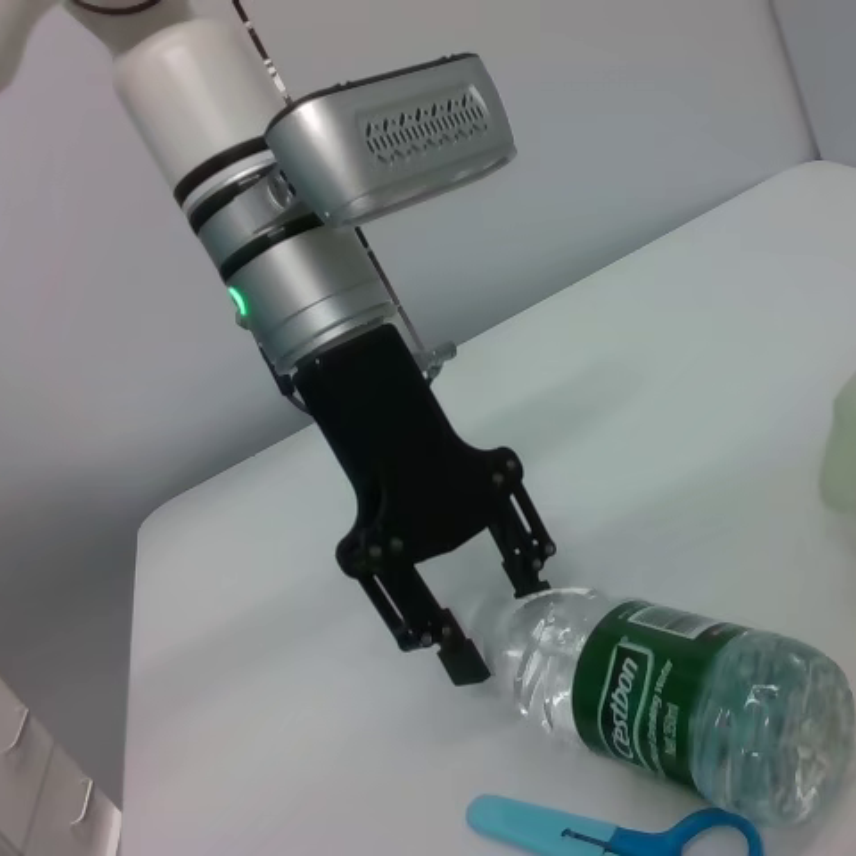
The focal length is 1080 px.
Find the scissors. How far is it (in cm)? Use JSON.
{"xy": [530, 828], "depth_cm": 40.2}
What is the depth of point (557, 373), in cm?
73.1
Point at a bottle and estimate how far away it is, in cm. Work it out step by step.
Position in the image: (732, 712)
Opposite edges: (633, 763), (691, 615)
Apparent size = sqrt((691 - 633)^2 + (763 - 615)^2) = 159 px
True size: about 5.5 cm
Distance = focal length * true size / apparent size = 1080 * 5.5 / 159 = 37.4 cm
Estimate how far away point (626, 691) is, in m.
0.374
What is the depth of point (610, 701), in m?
0.379
